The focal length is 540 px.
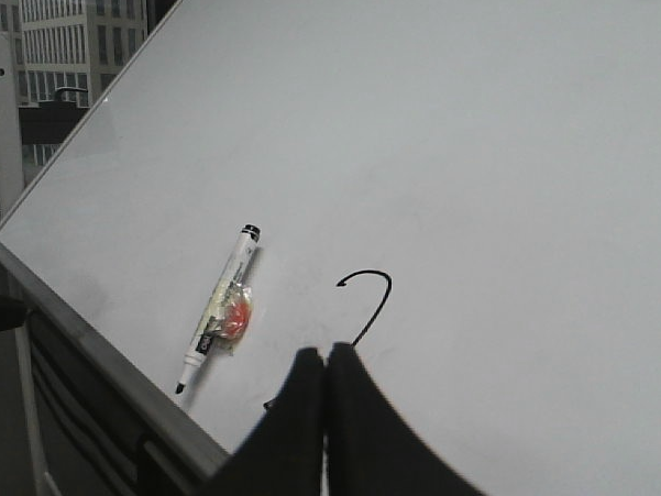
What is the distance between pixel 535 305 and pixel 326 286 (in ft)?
0.486

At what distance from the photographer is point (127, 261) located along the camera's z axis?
553mm

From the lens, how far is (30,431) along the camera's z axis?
921 millimetres

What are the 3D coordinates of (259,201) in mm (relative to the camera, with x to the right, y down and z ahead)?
(-65, -42, 485)

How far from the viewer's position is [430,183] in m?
0.383

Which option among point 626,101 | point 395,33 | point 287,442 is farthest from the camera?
point 395,33

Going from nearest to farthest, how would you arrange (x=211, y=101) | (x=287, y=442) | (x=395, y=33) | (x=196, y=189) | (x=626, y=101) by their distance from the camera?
1. (x=287, y=442)
2. (x=626, y=101)
3. (x=395, y=33)
4. (x=196, y=189)
5. (x=211, y=101)

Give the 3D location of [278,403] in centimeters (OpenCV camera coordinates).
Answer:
(-0.8, 2.5, 8.9)

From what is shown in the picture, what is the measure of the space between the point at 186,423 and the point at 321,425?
32.9 centimetres

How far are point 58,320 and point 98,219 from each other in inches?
5.78

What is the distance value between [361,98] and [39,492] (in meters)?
0.927

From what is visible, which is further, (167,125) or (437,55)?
(167,125)

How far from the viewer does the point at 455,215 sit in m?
0.357

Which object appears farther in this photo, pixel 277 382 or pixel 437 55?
pixel 437 55

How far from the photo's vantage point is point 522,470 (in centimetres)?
26.1

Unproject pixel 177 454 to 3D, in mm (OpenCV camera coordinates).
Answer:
(-105, 142, 375)

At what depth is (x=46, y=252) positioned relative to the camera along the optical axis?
0.665m

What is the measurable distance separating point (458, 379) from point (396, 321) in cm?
5.7

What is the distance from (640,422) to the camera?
0.798 feet

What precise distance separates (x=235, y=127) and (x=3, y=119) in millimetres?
375

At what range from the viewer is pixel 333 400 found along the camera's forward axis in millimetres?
90

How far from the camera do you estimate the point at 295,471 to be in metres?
0.069

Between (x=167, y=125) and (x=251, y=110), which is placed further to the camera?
(x=167, y=125)
